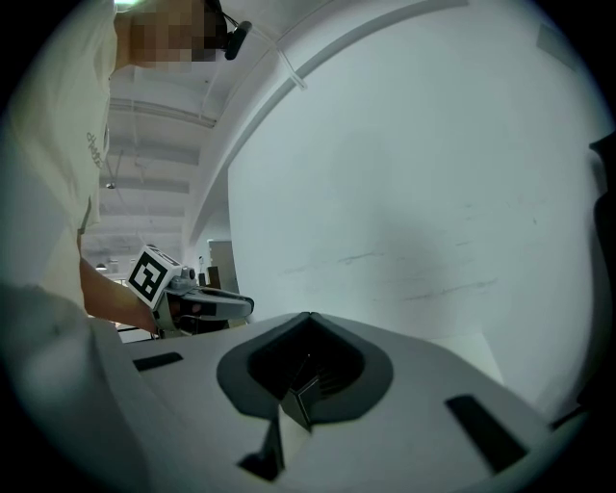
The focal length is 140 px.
Question: Give me the range from the camera to point x=431, y=166.
A) 0.59 m
B) 1.19 m
C) 0.29 m
D) 0.15 m
Answer: C

Question: At what distance from the camera does point x=227, y=266 appear?
A) 12.41 m
B) 7.18 m
C) 4.15 m
Answer: C

Question: I want to know how far point x=281, y=206 is from the camera.
A) 0.32 m
B) 1.46 m
C) 3.11 m
D) 0.68 m
Answer: D

